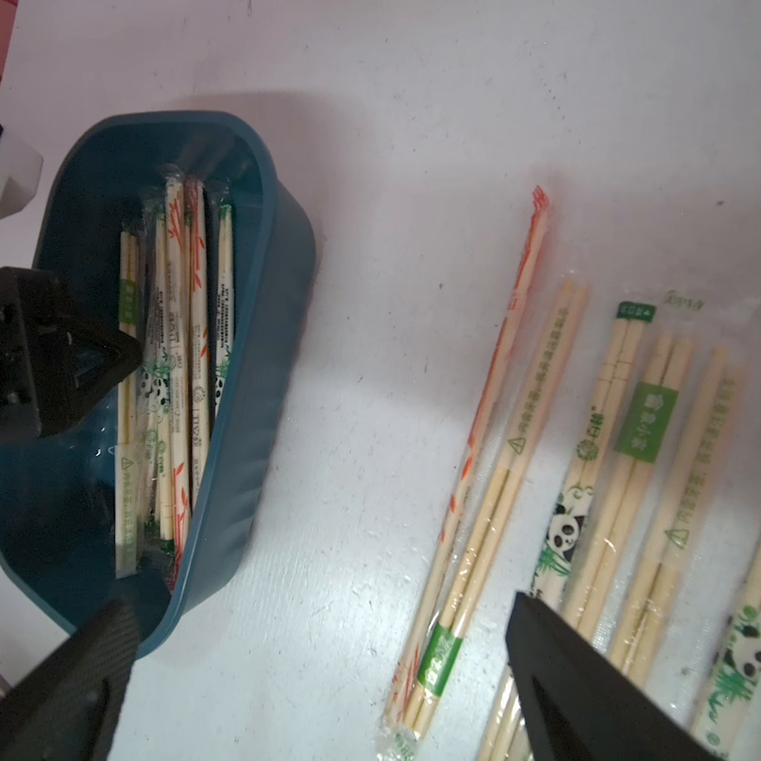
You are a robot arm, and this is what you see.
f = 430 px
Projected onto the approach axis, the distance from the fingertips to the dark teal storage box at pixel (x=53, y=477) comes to 16.9 centimeters.
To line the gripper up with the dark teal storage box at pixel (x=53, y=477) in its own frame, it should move 19.0 centimeters left and 9.7 centimeters down.
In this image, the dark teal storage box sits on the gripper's left.
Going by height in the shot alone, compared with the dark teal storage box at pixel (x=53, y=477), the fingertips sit lower.
